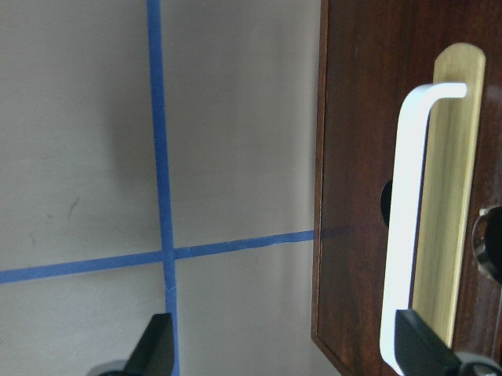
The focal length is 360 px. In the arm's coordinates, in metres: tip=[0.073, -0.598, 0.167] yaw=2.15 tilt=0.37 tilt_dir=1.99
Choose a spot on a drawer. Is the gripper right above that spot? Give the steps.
Drawer: at (353, 157)
Spot straight below the gripper: (197, 224)
Gap right in the picture ≈ 0.116 m
Gap up in the picture ≈ 0.059 m
Picture right, in the arm's axes = (cos(yaw), sin(yaw)) = (cos(2.15), sin(2.15)) = (-0.547, 0.837)
Picture up, in the arm's axes = (-sin(yaw), cos(yaw)) = (-0.837, -0.547)
Move = gap right × picture right + gap up × picture up = 0.116 × (-0.547, 0.837) + 0.059 × (-0.837, -0.547) = (-0.113, 0.065) m
Target = tip + move = (0.073, -0.598) + (-0.113, 0.065) = (-0.040, -0.533) m
Length of the move = √((-0.113)² + 0.065²) = 0.130 m
Lined up (within 0.02 m)? 0.130 ≥ 0.02, so no
